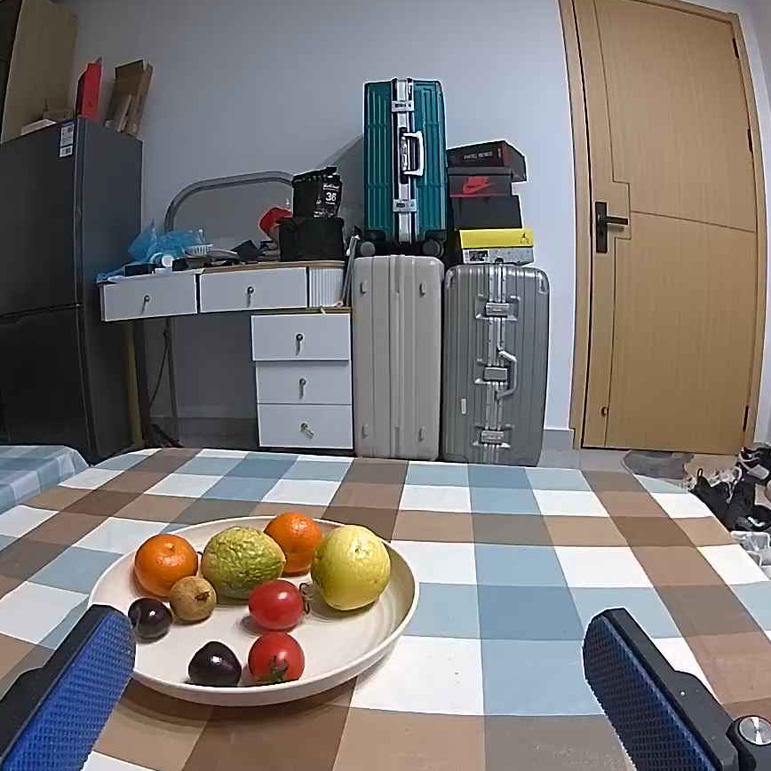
**Question:** Could a parallel gripper set to 9 cm close around the yellow-green round fruit at pixel (351,564)?
**Answer:** yep

**Question:** What's the z-distance of the yellow-green round fruit at pixel (351,564) from the camera? Round it.
**Answer:** 31 cm

**Question:** Can you tell me which is farther away, the plate at pixel (341,645) or the red tomato at pixel (277,661)?
**Answer:** the plate

